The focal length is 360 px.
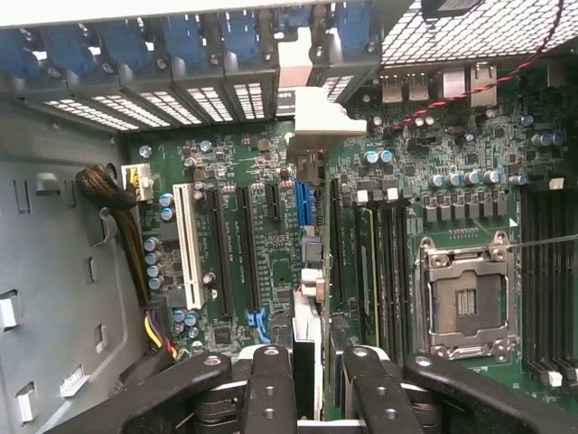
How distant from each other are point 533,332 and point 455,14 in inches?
9.89

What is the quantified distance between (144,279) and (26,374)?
11.0 cm

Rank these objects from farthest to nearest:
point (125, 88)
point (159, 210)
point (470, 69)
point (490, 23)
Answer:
1. point (159, 210)
2. point (470, 69)
3. point (490, 23)
4. point (125, 88)

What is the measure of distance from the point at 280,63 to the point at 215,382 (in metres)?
0.116

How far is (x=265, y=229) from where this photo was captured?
0.254m

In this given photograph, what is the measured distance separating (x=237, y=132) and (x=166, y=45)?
0.404ft

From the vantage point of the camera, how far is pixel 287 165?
24.9 centimetres

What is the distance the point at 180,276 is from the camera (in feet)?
0.836

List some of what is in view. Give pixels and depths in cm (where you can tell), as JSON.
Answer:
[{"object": "gpu", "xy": [307, 298]}, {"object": "open processor socket", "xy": [465, 302], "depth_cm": 26.3}]

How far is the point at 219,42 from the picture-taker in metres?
0.133

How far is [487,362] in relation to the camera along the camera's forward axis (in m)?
0.272

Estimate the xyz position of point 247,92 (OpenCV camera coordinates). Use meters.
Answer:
(-0.019, -0.060, 0.166)

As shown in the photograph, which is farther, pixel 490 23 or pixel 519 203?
pixel 519 203

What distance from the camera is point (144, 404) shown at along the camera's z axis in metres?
0.081

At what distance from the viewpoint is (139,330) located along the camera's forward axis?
248mm

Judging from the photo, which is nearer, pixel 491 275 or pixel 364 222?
pixel 364 222

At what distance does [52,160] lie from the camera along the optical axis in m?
0.169

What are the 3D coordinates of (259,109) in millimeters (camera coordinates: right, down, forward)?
(-17, -66, 209)
